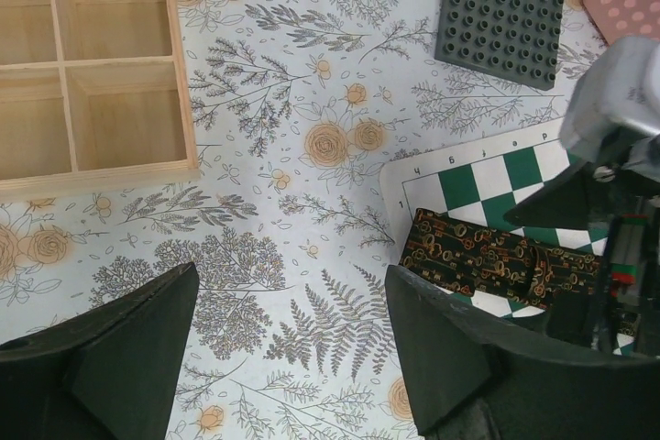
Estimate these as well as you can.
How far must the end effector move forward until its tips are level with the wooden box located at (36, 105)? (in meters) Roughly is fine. Estimated 0.18 m.
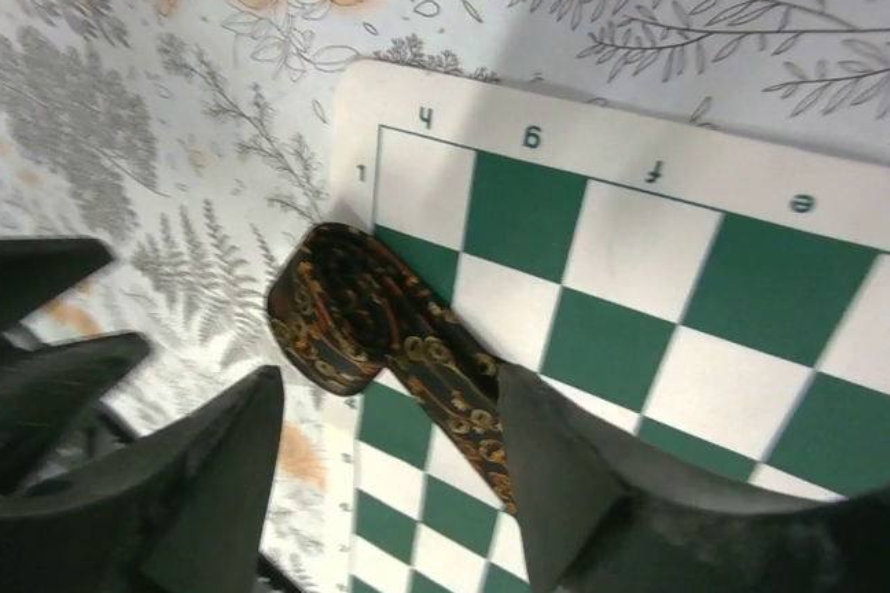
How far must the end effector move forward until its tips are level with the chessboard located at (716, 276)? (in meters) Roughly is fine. Estimated 0.03 m.
